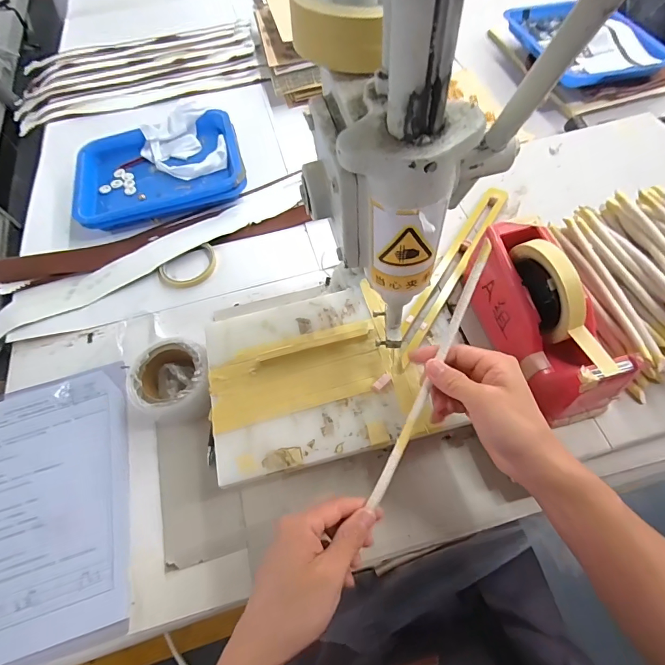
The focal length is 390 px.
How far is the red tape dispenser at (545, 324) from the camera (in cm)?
39.4
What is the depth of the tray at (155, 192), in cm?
69.9
